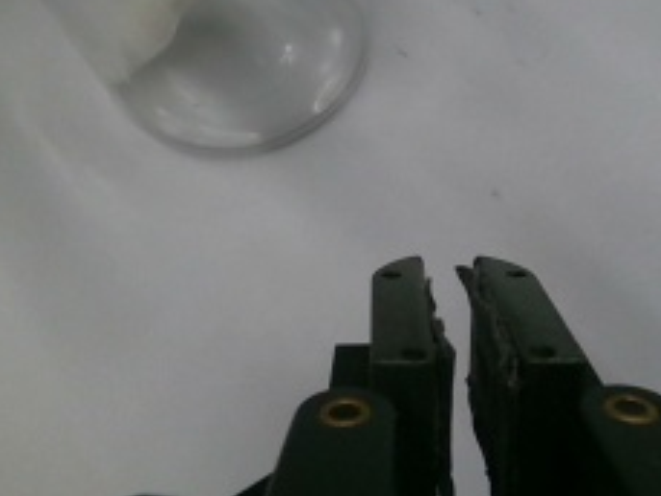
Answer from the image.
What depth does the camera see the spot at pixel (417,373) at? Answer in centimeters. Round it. Looks like 7 cm.
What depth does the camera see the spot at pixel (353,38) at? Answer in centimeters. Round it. Looks like 19 cm.
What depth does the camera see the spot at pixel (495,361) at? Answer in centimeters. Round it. Looks like 8 cm.
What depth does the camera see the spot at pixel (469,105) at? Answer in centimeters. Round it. Looks like 17 cm.
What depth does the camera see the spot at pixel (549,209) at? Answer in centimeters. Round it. Looks like 16 cm.
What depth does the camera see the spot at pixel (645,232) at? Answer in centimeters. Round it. Looks like 15 cm.
